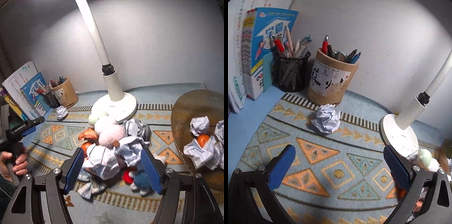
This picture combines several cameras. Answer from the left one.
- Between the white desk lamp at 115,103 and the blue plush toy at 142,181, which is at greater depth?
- The white desk lamp, it's more distant.
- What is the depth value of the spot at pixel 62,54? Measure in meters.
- The spot at pixel 62,54 sits about 0.379 meters away.
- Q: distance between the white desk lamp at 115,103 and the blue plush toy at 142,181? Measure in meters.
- I get 0.267 meters.
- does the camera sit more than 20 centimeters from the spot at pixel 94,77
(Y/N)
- Y
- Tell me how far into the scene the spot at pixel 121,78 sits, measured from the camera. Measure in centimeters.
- Close to 40.3 centimeters.
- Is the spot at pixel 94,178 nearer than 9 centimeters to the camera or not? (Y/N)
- N
